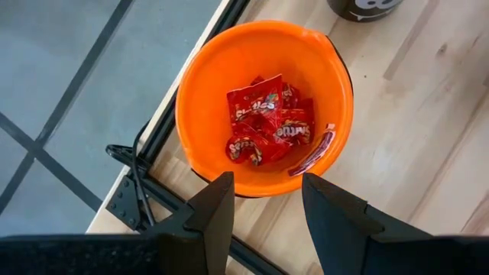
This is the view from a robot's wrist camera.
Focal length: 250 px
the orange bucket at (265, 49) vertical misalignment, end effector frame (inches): up 2
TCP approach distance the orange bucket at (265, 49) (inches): 7
